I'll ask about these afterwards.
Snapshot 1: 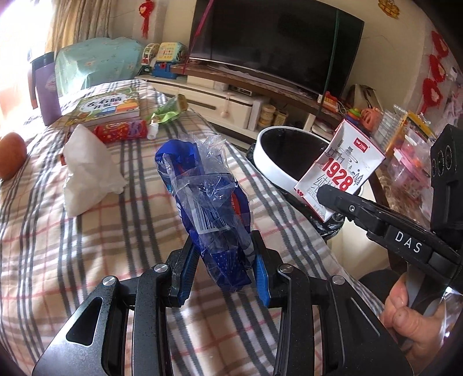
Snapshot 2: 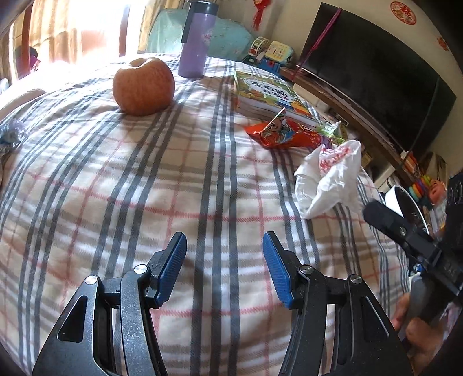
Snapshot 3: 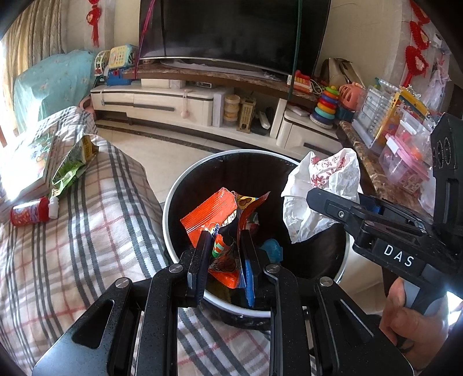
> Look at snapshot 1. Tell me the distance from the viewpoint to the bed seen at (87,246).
12.6cm
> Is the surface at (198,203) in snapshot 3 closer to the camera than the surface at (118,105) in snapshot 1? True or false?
true
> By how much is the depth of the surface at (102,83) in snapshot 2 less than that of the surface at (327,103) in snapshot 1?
60.5cm
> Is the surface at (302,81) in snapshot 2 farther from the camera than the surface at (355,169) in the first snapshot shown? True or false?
true
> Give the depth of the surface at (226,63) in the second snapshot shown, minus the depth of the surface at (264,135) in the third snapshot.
-59.6cm
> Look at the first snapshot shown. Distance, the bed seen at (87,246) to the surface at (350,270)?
74.6cm
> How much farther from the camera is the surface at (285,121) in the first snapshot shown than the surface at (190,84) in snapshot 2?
77.4cm
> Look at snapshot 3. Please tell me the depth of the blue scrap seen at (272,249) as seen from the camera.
24.9cm
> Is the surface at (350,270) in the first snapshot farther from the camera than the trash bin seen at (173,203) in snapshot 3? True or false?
true
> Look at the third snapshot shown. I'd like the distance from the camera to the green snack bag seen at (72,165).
19.2cm
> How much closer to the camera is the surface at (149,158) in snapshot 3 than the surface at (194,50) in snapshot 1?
15.6cm
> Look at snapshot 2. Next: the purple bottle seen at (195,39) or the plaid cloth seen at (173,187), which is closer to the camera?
the plaid cloth
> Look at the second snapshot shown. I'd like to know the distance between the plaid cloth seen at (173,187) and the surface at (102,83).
31.6cm
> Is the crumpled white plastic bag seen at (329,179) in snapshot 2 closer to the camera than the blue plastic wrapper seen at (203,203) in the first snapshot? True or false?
false
